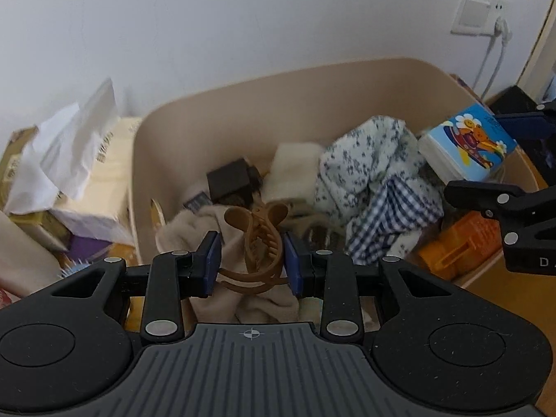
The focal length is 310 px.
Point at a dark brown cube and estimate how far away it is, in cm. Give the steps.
Position in the image: (230, 180)
Endpoints: (209, 189), (261, 179)
Apparent span = √((261 − 209)² + (189 − 179)²) = 53 px
True span ≈ 4.9 cm
Distance = focal length × true span / apparent span = 310 × 4.9 / 53 = 28.7 cm
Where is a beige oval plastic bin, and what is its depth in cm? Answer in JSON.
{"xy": [294, 89], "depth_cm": 26.5}
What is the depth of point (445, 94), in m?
0.261
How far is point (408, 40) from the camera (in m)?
0.383
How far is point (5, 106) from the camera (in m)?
0.276
